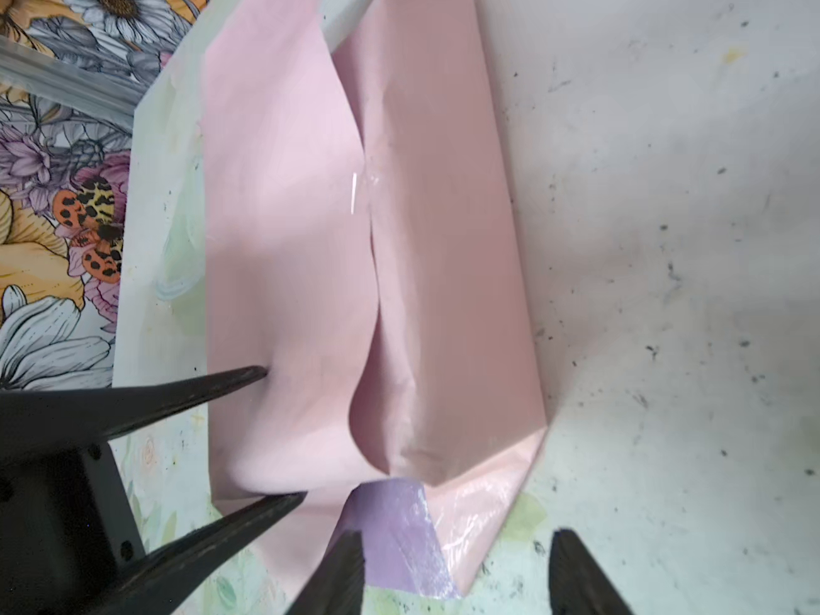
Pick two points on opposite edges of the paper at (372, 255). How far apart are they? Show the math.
Real size ≈ 24.3 cm
Edge pixels: (367, 10), (381, 584)
Apparent size = √((381 - 367)² + (584 - 10)²) = 574 px
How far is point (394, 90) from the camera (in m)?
0.138
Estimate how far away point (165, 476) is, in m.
0.431
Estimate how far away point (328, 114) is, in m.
0.140
